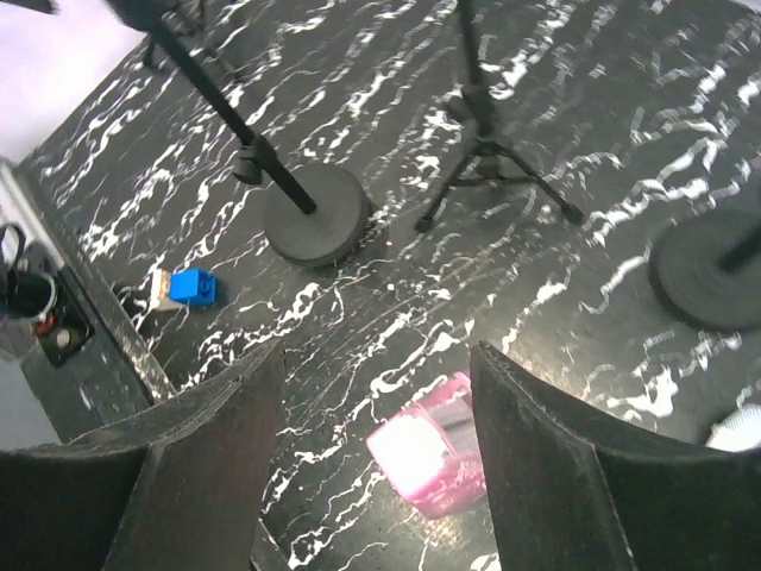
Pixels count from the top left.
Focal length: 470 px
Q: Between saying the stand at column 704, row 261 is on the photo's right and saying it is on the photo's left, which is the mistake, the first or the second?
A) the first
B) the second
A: B
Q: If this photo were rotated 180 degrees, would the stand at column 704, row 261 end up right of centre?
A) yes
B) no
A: B
